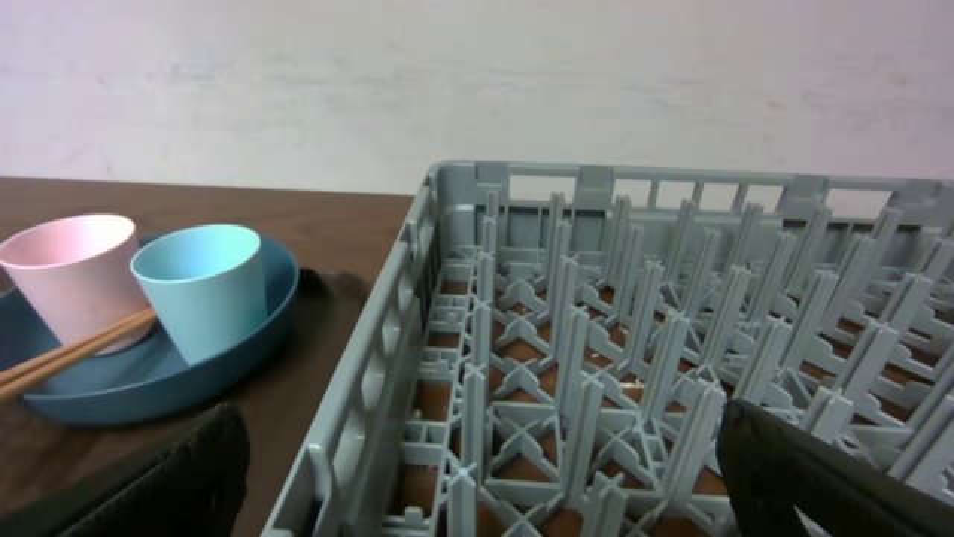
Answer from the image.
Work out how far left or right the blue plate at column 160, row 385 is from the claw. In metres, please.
left: 0.179 metres
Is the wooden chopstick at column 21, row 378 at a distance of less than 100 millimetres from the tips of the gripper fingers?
nope
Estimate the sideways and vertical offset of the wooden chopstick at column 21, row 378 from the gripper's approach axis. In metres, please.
left: 0.248 metres / down: 0.094 metres
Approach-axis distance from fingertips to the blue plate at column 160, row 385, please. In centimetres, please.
14.8 centimetres
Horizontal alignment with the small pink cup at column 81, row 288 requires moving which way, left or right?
left
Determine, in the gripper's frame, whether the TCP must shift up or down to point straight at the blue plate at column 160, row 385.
down
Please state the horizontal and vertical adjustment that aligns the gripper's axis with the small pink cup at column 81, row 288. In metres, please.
left: 0.253 metres / down: 0.070 metres
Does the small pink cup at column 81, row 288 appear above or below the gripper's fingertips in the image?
above
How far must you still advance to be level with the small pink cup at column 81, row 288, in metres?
0.201 metres
